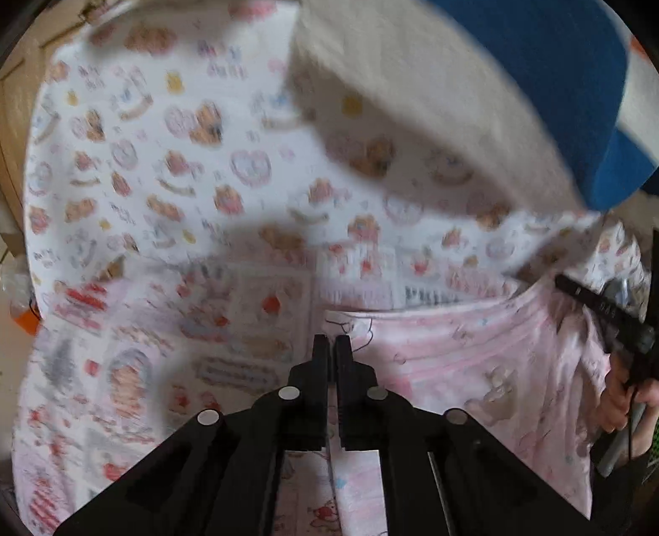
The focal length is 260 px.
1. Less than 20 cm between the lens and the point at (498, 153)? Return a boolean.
True
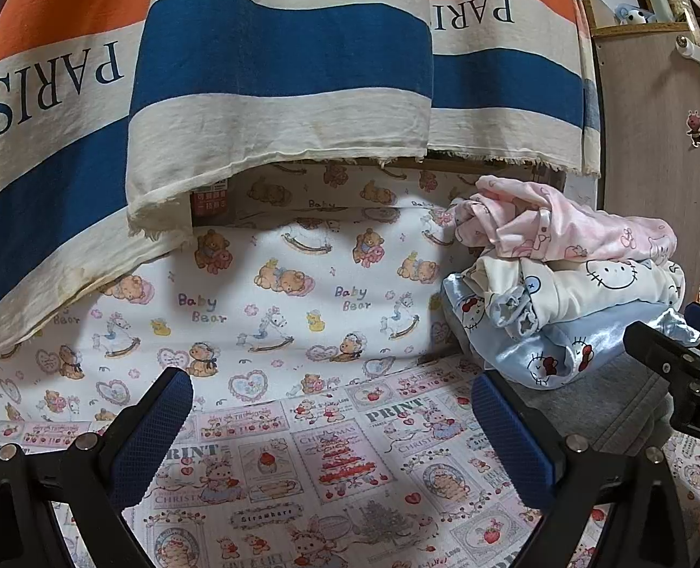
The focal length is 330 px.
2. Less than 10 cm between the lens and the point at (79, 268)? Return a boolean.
False
